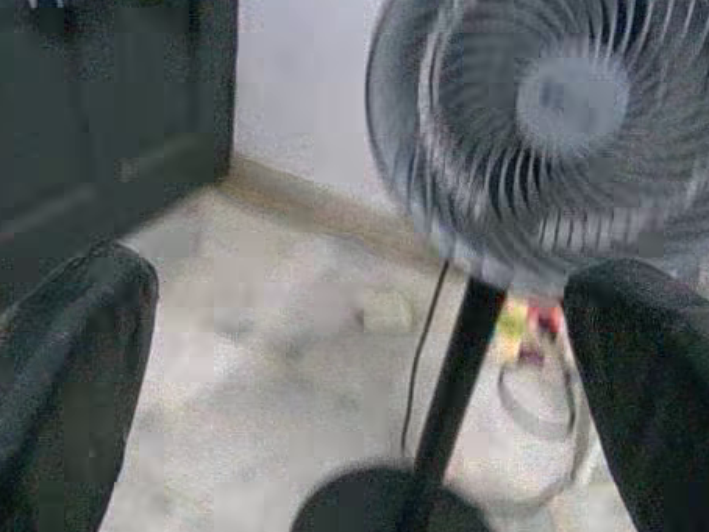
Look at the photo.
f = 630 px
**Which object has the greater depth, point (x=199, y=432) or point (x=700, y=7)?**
point (x=199, y=432)

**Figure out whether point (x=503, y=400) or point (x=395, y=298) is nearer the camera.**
point (x=503, y=400)

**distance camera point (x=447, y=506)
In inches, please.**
34.2

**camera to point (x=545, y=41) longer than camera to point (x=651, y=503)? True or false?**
True

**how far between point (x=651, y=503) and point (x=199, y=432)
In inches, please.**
36.3

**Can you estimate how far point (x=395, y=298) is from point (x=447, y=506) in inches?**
17.3

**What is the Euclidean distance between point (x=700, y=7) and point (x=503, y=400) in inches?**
31.4

